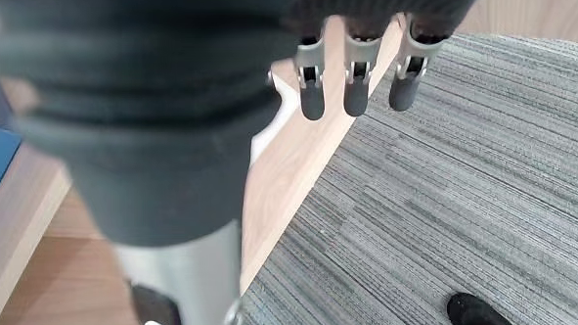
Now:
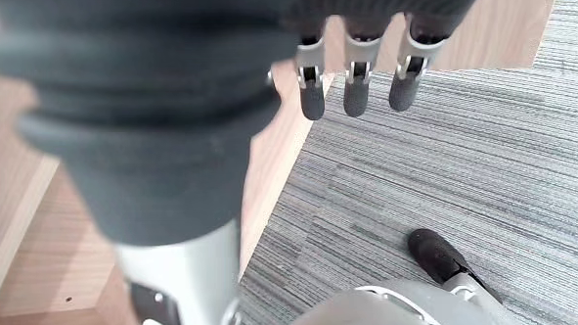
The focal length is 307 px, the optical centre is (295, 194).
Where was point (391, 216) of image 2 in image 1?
[454, 199]
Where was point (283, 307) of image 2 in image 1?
[321, 272]
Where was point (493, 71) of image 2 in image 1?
out of view
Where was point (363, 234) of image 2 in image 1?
[418, 212]
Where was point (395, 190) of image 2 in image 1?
[463, 170]
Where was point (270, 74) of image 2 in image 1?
on the gripper
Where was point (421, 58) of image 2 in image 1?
on the gripper
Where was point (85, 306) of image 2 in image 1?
hidden
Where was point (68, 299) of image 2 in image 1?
hidden
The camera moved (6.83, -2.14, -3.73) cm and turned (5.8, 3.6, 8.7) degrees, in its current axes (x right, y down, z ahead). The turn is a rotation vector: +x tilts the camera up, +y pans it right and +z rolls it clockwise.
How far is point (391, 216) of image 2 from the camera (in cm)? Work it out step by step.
Same point in image 1: (454, 199)
Lens distortion: small
Without the rotation = (454, 199) rotated by (-5.8, -3.6, -8.7) degrees = (432, 207)
Disparity in x = 432 - 391 = 41 px
Pixels from centre = 432 - 295 = 137 px
Depth = (focal length × move right - pixels from centre × move ahead) / disparity = (307 × 6.83 - 137 × (-3.73)) / 41 = (2096.81 - (-511.01)) / 41 = 2607.82 / 41 = 63.6 cm
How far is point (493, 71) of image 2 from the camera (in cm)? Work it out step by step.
Same point in image 1: out of view, so can't triangulate
Estimated depth ≈ 63.2 cm
